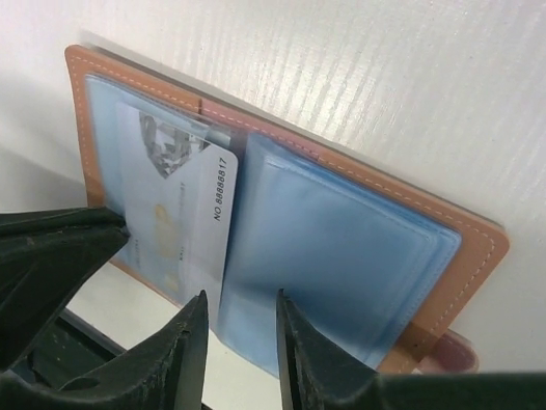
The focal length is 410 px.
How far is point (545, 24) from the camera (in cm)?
8.6
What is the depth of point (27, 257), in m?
0.161
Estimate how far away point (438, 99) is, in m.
0.102
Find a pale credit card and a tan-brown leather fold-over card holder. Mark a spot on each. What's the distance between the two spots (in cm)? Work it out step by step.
Pale credit card: at (178, 176), depth ≈ 14.9 cm
Tan-brown leather fold-over card holder: at (242, 210), depth ≈ 14.2 cm
Offset across the image ≈ 2.7 cm
Depth offset = 14.9 − 14.2 = 0.7 cm
Straight-line distance = √(offset across the image² + depth offset²) = √(2.7² + 0.7²) = 2.8 cm
